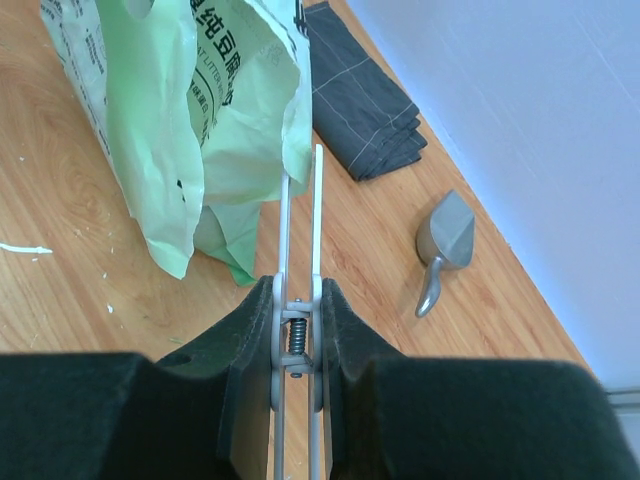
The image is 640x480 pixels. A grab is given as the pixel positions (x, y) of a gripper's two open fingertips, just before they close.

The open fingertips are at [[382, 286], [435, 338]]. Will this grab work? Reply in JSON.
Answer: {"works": false, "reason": "off_balance"}

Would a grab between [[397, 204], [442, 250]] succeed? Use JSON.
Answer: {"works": false, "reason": "finger_hits_object"}

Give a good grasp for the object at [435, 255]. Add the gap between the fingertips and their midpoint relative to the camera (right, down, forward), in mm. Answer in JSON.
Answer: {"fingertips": [[408, 232], [452, 282]], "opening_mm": 90, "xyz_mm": [148, 26, 506]}

